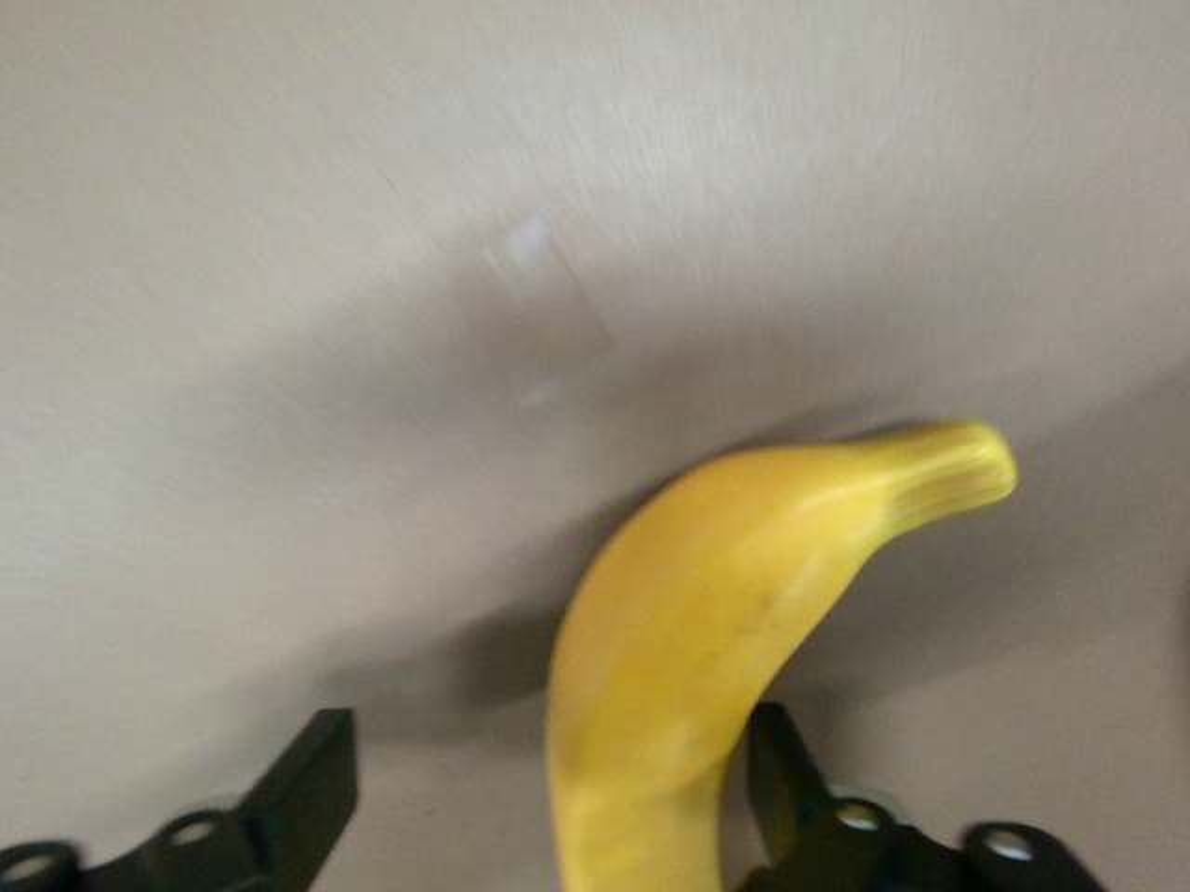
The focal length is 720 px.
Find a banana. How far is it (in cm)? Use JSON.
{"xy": [720, 575], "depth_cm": 13.0}
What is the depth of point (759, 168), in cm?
14.0
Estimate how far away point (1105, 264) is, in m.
0.144
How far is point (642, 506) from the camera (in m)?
0.155
